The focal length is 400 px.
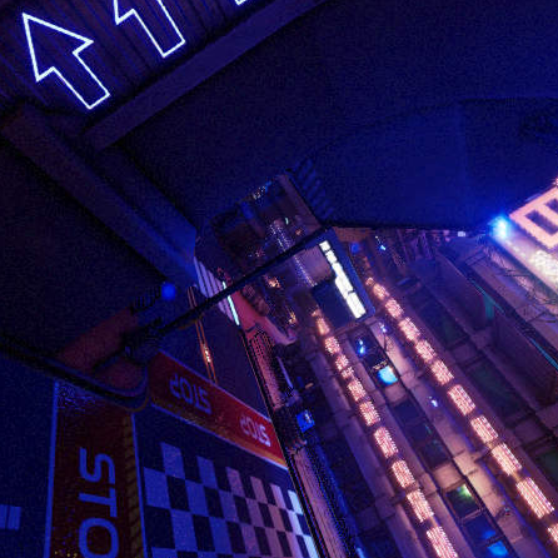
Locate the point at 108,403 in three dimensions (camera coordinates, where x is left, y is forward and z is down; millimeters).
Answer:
(4455, 10488, 3224)

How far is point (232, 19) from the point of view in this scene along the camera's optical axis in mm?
6144

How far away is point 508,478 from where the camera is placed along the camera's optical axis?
19239mm

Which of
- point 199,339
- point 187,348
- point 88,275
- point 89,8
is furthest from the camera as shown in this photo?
point 199,339

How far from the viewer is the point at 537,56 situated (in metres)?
6.09

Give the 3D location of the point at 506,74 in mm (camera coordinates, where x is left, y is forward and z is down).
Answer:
(-3750, 6552, -3392)

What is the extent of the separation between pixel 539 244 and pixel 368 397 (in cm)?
1354

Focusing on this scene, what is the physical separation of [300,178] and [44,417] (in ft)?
30.0

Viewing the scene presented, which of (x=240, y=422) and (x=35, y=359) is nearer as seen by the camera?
(x=35, y=359)

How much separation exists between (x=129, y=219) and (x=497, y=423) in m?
21.5

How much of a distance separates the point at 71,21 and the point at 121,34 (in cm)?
66

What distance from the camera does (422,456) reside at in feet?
73.2

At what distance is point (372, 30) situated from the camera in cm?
664

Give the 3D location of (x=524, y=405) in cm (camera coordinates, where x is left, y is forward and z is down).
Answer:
(-1291, 2142, 664)

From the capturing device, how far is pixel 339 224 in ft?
44.9

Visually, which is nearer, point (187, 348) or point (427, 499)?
point (187, 348)

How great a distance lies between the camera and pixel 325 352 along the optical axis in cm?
2762

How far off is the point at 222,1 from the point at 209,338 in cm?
1610

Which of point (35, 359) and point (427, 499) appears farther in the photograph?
point (427, 499)

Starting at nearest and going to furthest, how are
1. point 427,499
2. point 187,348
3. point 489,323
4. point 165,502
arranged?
point 165,502 → point 187,348 → point 427,499 → point 489,323

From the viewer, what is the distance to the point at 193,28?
604 centimetres

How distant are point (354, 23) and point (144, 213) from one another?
4.97m

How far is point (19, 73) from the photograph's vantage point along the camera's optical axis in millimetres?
5679
